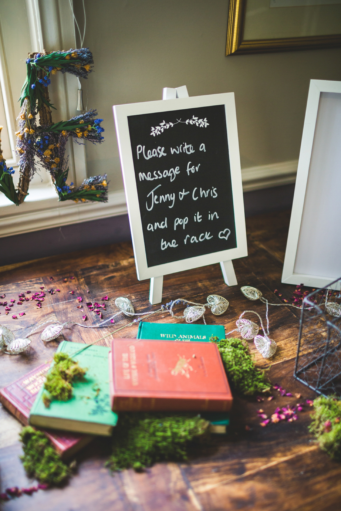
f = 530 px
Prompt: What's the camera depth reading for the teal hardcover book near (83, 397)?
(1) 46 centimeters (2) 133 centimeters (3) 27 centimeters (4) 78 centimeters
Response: 4

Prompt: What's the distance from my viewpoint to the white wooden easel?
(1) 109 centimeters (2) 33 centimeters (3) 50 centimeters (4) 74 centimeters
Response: 1

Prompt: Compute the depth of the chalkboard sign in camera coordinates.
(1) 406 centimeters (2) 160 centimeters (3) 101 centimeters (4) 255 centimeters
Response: 3

